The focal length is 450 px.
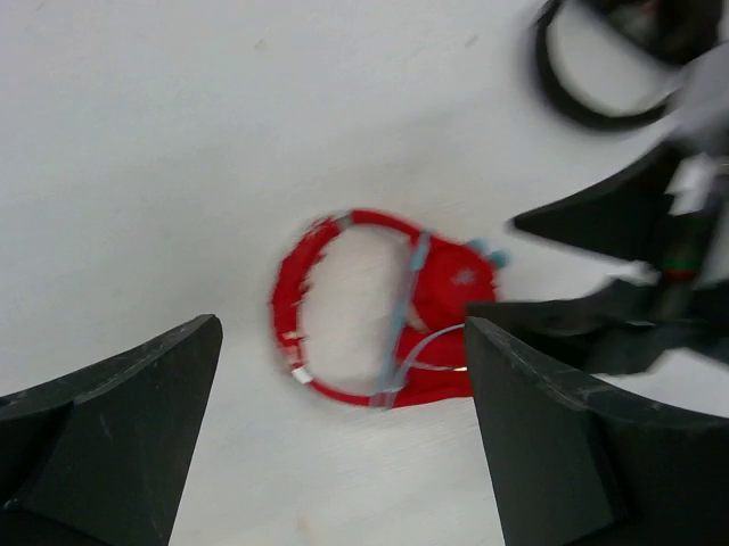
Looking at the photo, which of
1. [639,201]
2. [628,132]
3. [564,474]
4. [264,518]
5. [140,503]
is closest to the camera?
[564,474]

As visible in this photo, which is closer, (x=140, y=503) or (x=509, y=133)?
(x=140, y=503)

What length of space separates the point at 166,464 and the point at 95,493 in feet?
0.101

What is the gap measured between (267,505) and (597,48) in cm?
54.9

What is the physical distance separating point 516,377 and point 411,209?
0.330 m

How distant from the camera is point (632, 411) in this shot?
7.1 centimetres

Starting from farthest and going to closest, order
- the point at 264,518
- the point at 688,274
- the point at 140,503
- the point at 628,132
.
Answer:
the point at 628,132, the point at 264,518, the point at 688,274, the point at 140,503

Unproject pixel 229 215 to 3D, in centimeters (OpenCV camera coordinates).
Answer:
(-11.3, -5.5, 39.9)

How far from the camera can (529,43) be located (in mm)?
452

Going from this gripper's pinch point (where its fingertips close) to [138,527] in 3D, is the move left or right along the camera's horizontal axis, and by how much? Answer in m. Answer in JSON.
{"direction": "left", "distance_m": 0.043}

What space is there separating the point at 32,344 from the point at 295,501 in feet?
0.840

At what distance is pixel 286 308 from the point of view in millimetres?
364

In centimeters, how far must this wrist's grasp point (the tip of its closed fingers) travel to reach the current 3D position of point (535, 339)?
11.7

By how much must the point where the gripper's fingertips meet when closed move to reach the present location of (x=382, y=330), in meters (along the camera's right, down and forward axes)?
(0.029, 0.031, 0.252)

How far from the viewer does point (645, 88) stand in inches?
18.18

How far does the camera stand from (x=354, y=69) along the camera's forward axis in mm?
428

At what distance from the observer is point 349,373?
39.4cm

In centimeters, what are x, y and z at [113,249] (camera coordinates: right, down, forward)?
(-21.0, -2.4, 38.4)

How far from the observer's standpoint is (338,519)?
14.90 inches

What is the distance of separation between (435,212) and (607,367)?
0.241 m

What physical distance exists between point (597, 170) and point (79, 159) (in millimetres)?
489

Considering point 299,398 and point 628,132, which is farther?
point 628,132

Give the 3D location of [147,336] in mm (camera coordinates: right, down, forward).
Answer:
(-178, 50, 379)

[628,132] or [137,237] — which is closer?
[137,237]

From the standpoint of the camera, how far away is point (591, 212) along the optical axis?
253 mm

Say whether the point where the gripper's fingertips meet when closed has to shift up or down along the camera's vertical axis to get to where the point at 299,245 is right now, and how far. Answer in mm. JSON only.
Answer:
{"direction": "up", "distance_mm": 44}

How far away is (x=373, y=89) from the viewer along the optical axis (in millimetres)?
428
